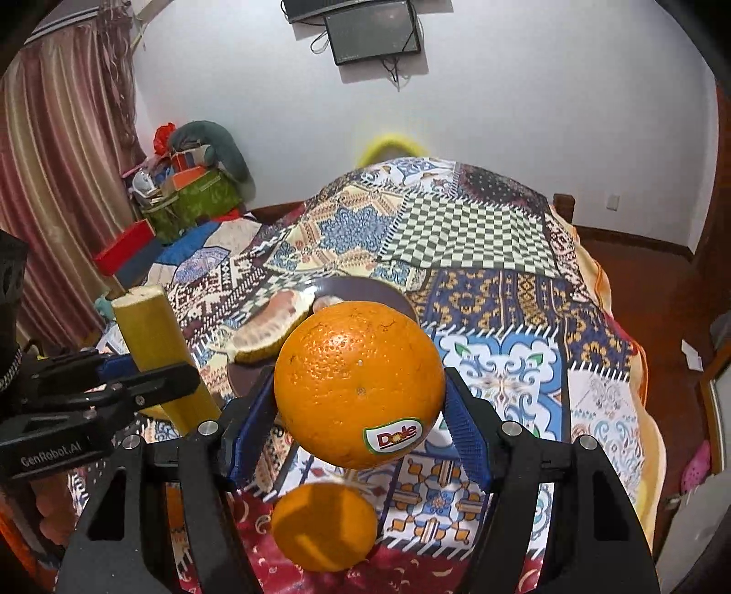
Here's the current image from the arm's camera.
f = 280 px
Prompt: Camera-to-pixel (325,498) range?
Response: 130 millimeters

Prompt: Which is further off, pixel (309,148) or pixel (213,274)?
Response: pixel (309,148)

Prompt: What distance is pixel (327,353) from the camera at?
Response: 94 millimeters

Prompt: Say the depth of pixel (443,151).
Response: 1172 millimeters

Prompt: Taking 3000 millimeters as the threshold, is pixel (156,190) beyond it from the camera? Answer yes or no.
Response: no

